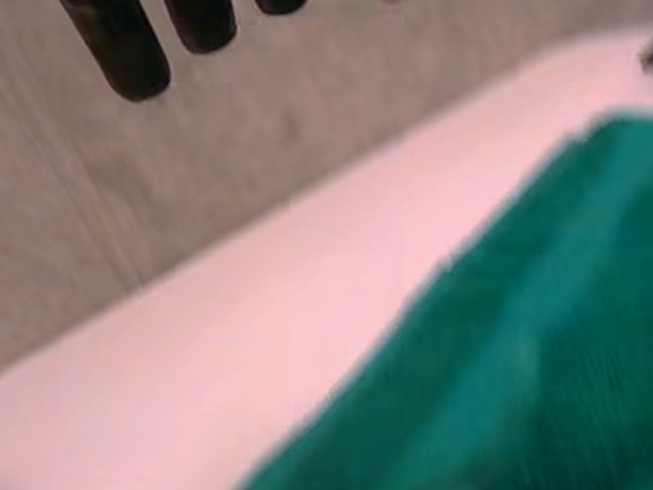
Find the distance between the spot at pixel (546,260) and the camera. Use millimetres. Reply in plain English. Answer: The distance between the lens and the spot at pixel (546,260) is 392 millimetres.
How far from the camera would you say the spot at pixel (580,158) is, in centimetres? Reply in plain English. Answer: The spot at pixel (580,158) has a depth from the camera of 49.1 centimetres.
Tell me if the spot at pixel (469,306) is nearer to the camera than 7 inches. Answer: No.
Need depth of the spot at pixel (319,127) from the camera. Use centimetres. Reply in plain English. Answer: In this image, the depth of the spot at pixel (319,127) is roughly 76.3 centimetres.
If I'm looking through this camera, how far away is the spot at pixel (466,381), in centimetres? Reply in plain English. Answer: Measured from the camera, the spot at pixel (466,381) is 32.9 centimetres away.
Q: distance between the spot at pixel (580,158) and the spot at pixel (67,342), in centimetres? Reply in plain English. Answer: The distance from the spot at pixel (580,158) to the spot at pixel (67,342) is 45.2 centimetres.
